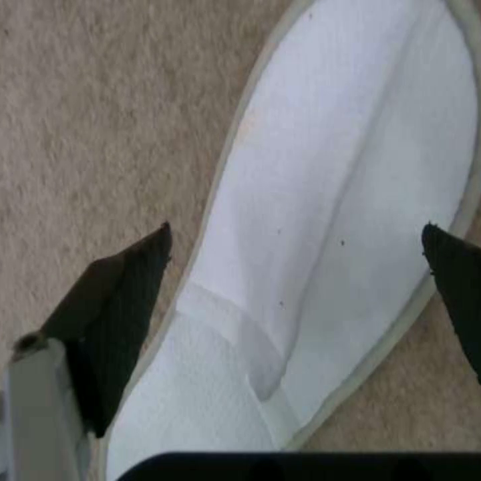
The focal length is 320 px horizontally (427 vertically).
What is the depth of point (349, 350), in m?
0.139
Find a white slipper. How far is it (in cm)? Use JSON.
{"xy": [360, 142], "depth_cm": 12.6}
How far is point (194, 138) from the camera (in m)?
0.163
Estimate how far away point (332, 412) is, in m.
0.145
